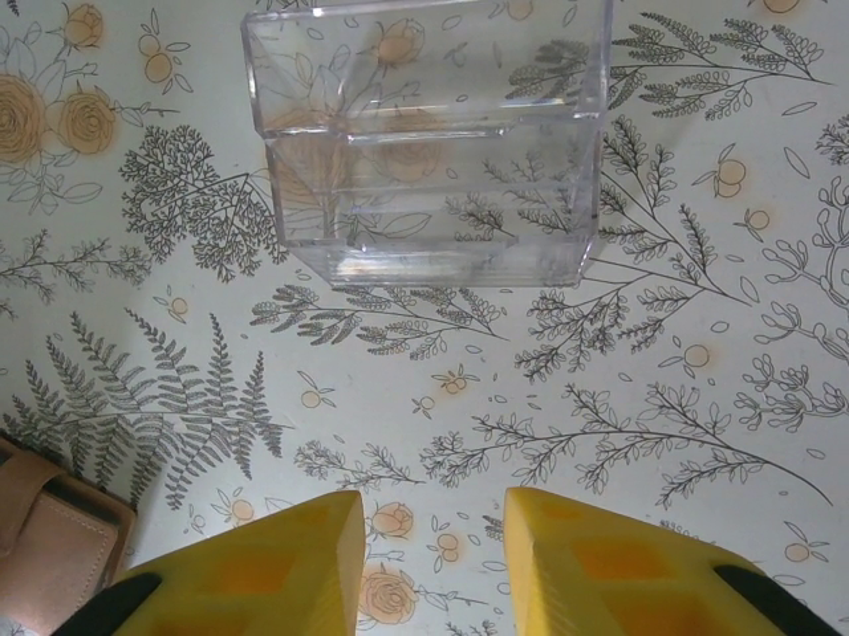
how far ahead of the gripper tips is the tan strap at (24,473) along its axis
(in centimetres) 11.9 centimetres
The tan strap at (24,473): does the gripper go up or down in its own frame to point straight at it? down
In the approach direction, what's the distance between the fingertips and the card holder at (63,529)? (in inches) 4.3 inches
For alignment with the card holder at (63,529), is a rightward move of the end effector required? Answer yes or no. no
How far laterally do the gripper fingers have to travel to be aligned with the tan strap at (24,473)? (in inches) left 7.5 inches
